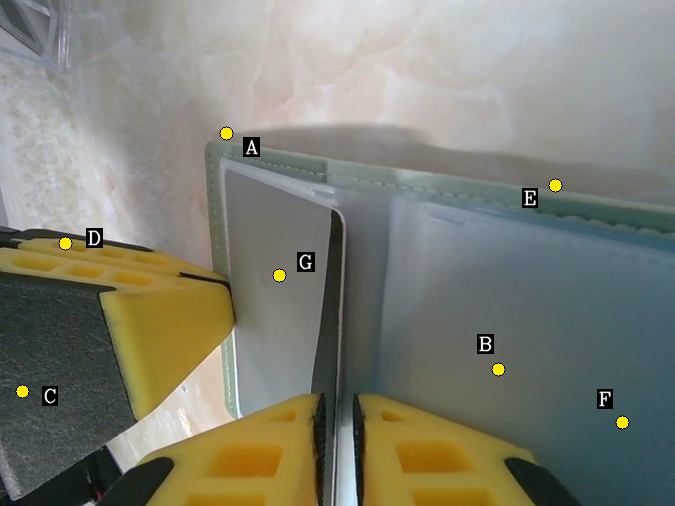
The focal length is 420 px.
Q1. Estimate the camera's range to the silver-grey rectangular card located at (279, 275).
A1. About 4.6 inches.

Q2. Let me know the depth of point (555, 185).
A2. About 2.6 inches.

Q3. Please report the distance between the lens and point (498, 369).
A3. About 2.9 inches.

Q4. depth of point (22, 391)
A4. About 3.8 inches.

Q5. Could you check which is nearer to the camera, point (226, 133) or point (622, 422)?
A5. Point (622, 422).

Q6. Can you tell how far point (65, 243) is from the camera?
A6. About 5.2 inches.

